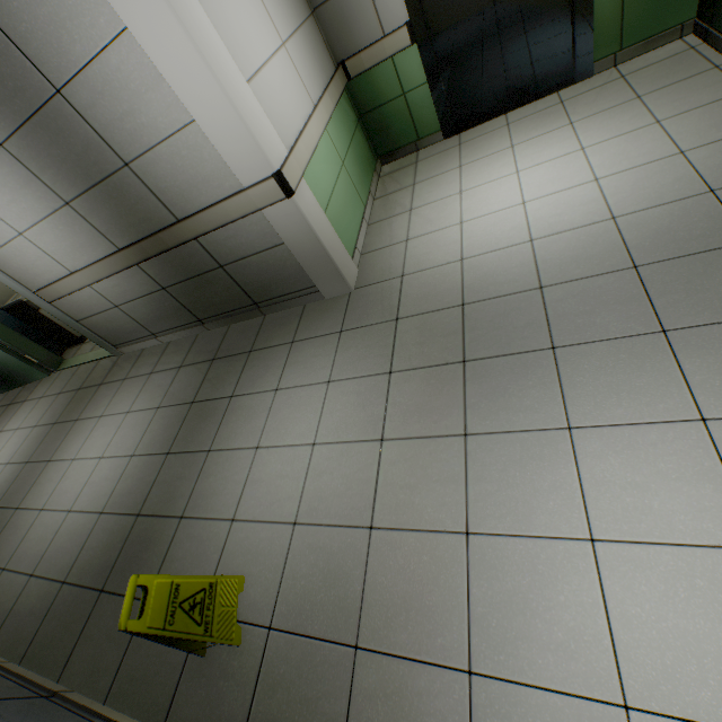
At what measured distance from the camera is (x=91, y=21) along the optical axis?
1.97 m

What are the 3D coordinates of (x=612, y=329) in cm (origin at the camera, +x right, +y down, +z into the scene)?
(136, -17, 196)

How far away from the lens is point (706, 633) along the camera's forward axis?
1.19 m

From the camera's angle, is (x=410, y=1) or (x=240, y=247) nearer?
(x=240, y=247)

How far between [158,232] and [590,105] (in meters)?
4.02

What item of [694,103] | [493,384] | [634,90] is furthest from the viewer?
[634,90]

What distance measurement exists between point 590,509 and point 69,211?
13.8ft

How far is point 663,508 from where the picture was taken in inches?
56.2

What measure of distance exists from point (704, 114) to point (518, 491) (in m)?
3.08

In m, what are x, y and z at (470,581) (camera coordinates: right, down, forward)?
(0.48, 0.96, 1.57)

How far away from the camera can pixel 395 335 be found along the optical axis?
106 inches

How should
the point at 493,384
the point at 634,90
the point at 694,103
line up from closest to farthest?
the point at 493,384 → the point at 694,103 → the point at 634,90

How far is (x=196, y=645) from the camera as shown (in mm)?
1866

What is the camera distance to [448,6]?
344 centimetres

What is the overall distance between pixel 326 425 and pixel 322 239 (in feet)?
4.85

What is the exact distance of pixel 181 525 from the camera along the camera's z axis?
8.29ft

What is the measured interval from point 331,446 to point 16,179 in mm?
3269

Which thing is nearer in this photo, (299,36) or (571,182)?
(571,182)

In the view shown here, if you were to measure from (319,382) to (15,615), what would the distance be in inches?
115

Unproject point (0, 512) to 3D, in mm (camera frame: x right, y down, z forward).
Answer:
(-3766, 1585, 3771)

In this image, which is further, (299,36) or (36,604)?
(299,36)

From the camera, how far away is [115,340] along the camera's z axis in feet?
15.0

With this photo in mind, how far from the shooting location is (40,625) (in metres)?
2.57
